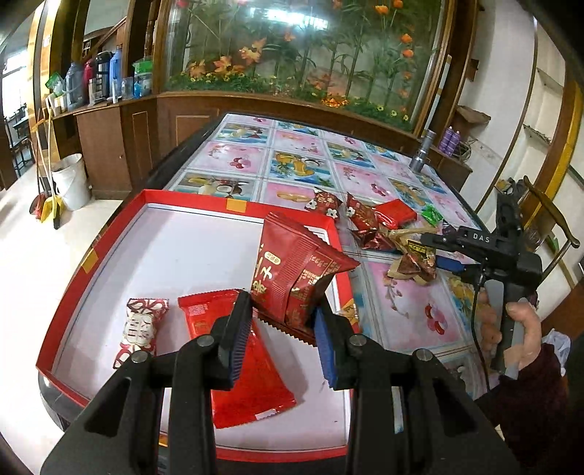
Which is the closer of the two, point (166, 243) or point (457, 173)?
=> point (166, 243)
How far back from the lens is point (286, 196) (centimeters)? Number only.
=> 35.1
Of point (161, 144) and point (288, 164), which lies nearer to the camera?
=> point (288, 164)
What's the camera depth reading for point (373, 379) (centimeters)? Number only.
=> 5.4
